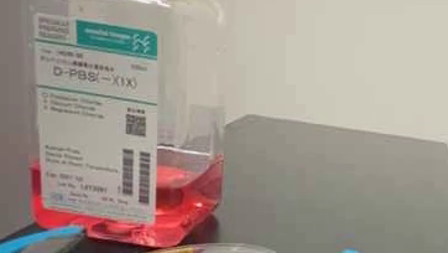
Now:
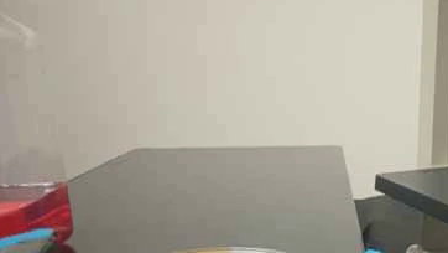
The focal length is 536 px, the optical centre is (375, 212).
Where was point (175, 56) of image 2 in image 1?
[291, 33]
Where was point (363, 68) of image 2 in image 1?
out of view
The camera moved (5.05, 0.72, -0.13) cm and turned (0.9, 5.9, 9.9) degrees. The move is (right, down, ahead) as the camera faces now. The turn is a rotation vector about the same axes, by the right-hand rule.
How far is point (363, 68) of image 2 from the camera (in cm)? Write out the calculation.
In image 1: out of view, so can't triangulate
Depth ≈ 101.2 cm
